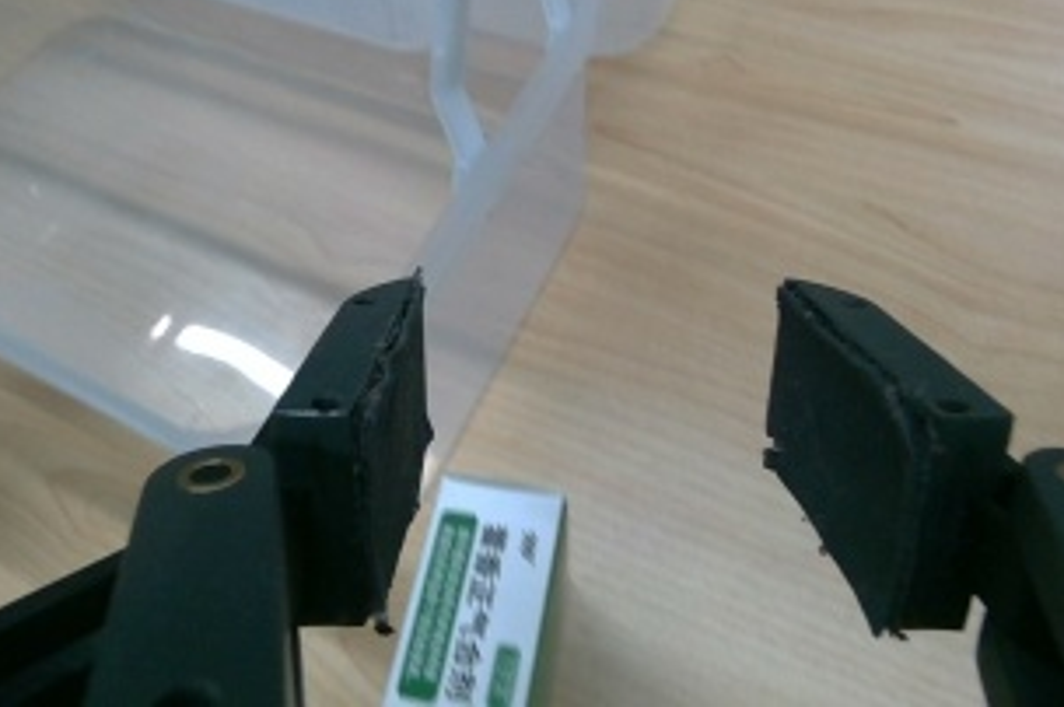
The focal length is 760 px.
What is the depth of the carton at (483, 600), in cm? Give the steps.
True size ≈ 2.6 cm
Edge pixels: (415, 588), (542, 612)
Size in the image = sqrt((542 - 415)^2 + (612 - 588)^2) = 129 px
Distance from the camera = focal length * true size / size in the image = 760 * 2.6 / 129 = 15.3 cm
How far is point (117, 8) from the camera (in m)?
0.408
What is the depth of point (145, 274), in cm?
31.4
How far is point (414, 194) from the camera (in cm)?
32.4
